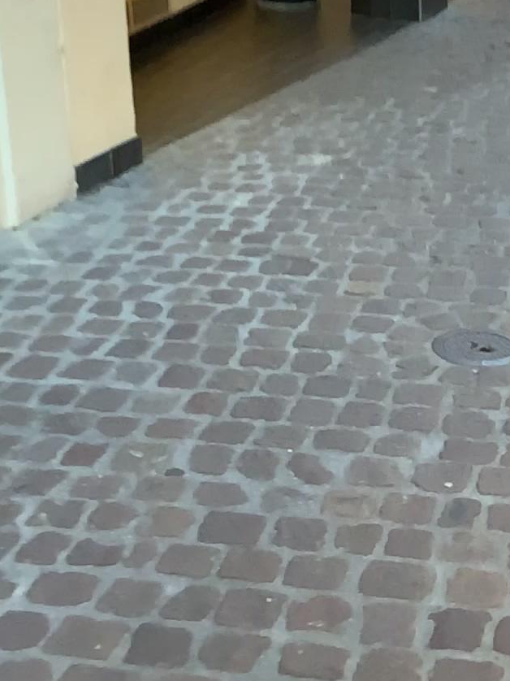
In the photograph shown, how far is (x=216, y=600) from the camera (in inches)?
82.4

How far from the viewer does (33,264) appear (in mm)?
3571

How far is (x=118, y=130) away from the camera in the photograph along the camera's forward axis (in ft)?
14.4

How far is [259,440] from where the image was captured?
2575 mm

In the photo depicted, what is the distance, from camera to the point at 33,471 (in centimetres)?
251

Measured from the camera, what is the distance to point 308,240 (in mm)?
3658

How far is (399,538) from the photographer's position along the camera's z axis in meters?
2.22

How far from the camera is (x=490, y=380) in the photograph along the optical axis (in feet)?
9.05

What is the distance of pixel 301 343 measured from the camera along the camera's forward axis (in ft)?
9.82
